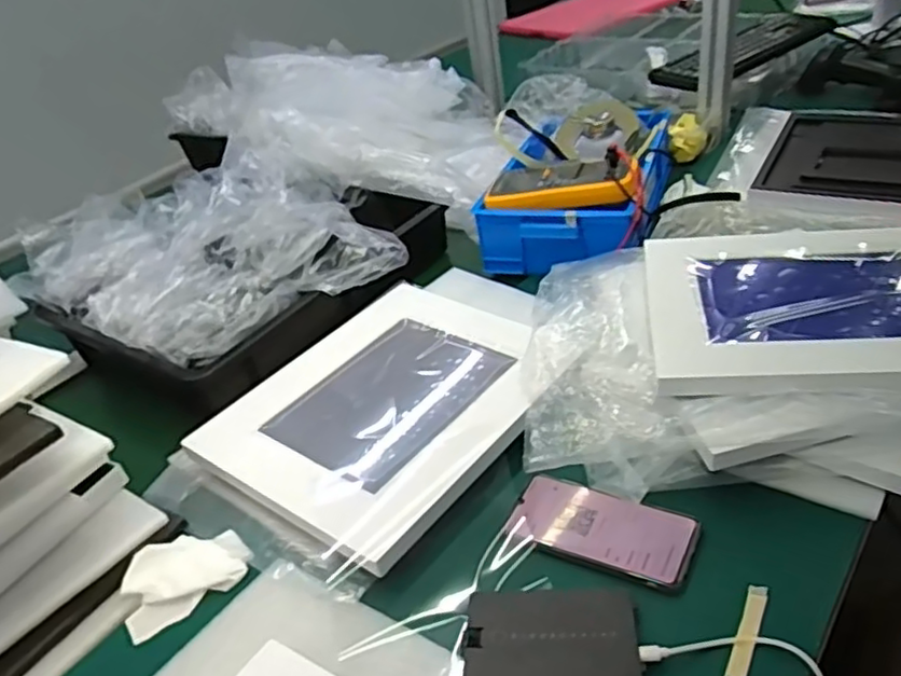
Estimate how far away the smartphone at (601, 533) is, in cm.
55.9
